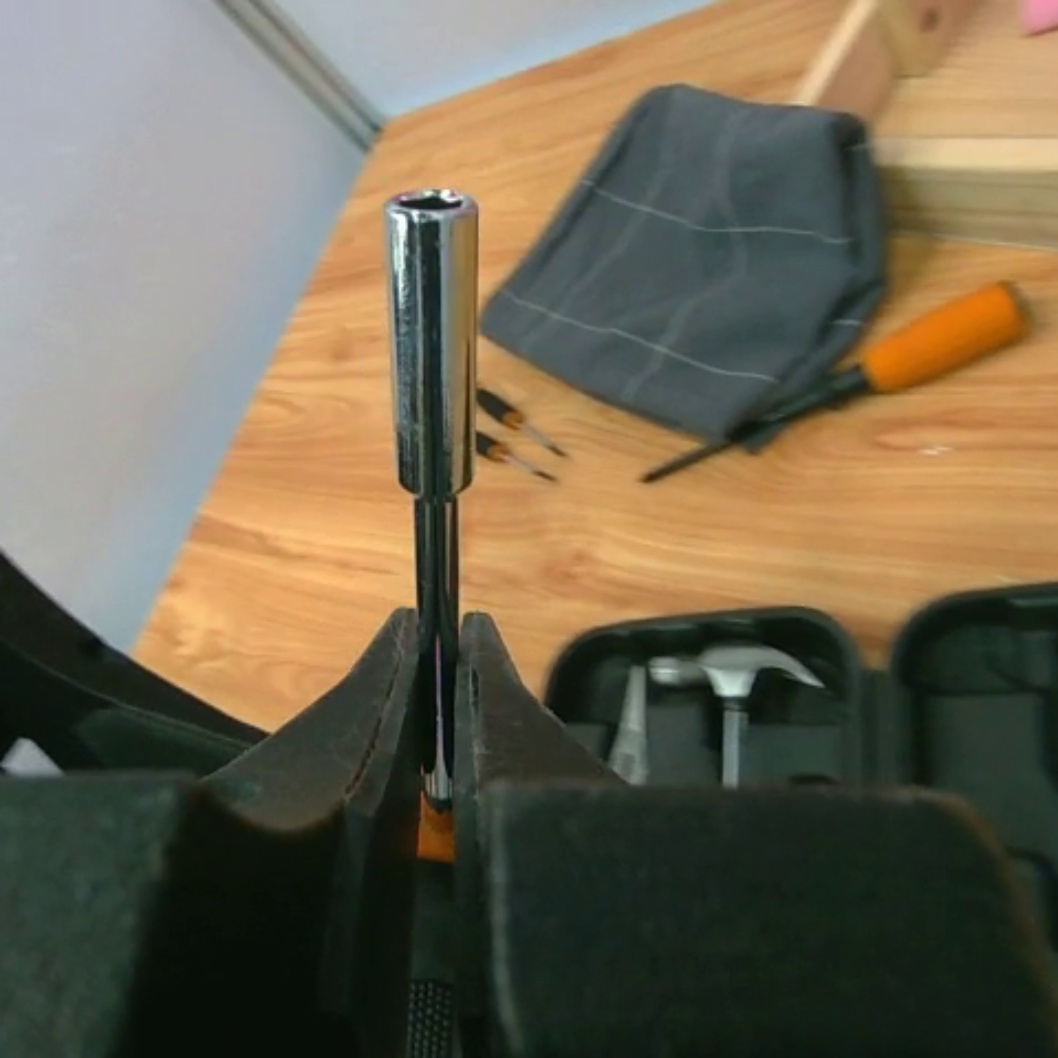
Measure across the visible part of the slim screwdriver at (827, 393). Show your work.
Physical size ≈ 18.5 cm
Edge pixels: (643, 480), (1024, 302)
Size in pixels = sqrt((1024 - 643)^2 + (480 - 302)^2) = 421 px
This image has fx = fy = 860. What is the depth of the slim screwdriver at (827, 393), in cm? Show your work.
Distance = focal length * physical size / size in pixels = 860 * 18.5 / 421 = 37.8 cm
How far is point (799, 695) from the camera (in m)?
0.339
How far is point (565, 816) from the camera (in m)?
0.033
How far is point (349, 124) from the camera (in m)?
0.871
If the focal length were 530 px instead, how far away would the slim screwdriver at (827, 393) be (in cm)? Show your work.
Distance = focal length * physical size / size in pixels = 530 * 18.5 / 421 = 23.3 cm
